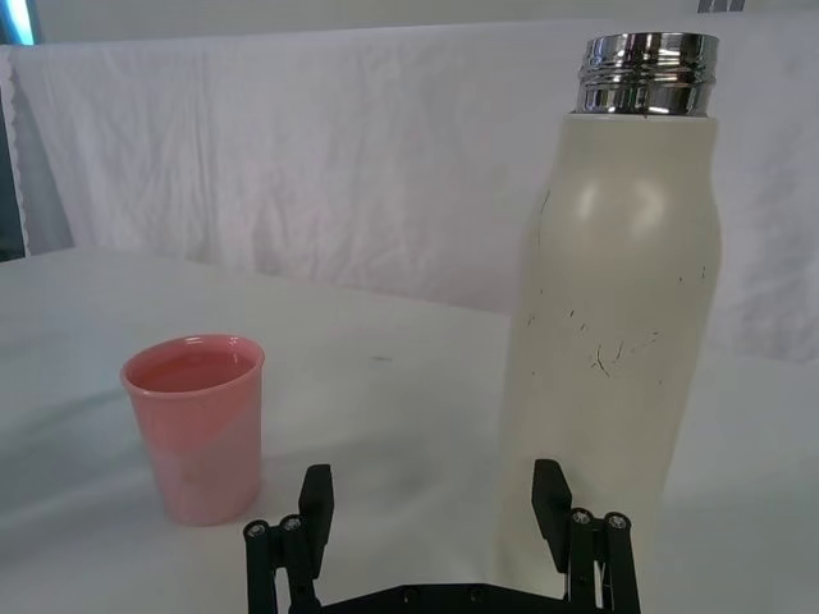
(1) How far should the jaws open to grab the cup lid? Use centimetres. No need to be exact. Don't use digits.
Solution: Six centimetres.
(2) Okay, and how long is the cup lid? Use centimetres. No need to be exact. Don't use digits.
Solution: Ten centimetres.
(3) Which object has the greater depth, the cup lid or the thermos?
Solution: The cup lid.
